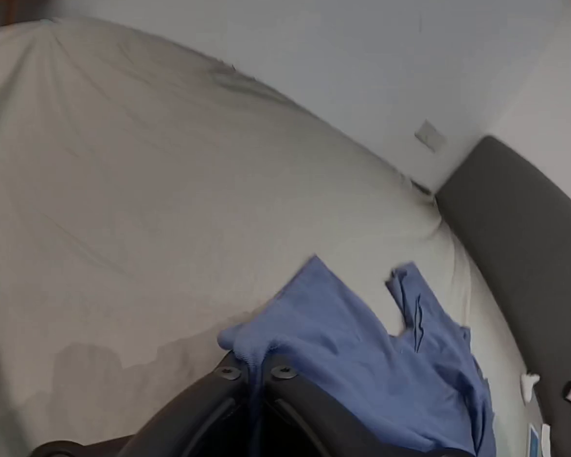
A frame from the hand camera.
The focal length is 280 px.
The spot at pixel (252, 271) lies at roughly 318 millimeters from the camera.
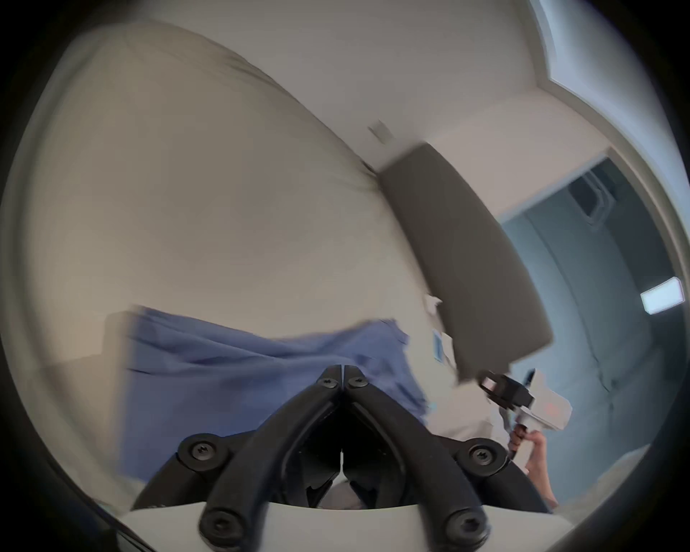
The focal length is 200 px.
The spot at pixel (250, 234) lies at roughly 260 millimeters from the camera.
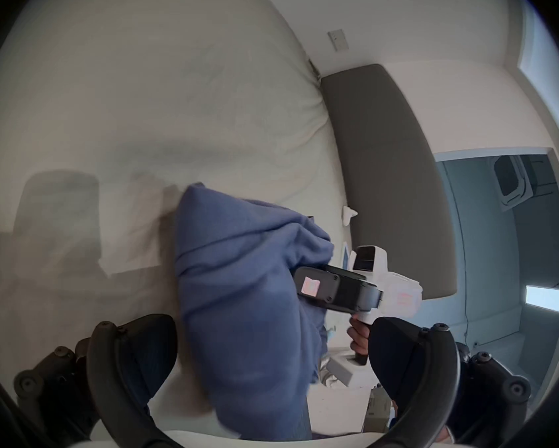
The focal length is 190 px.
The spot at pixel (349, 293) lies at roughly 201 millimeters from the camera.
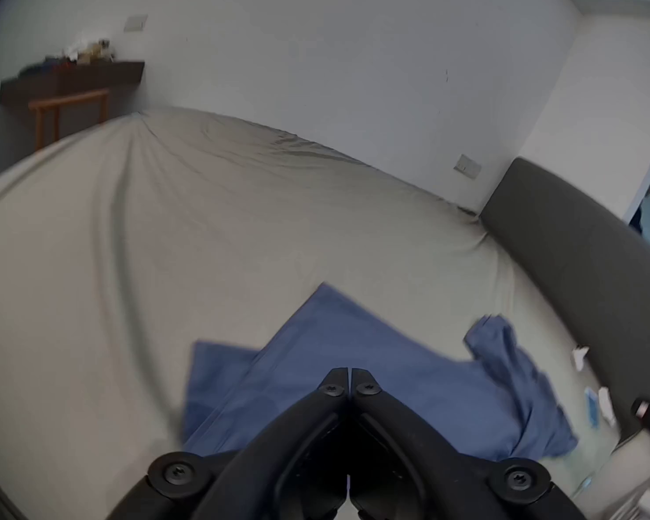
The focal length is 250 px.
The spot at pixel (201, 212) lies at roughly 443 millimeters from the camera.
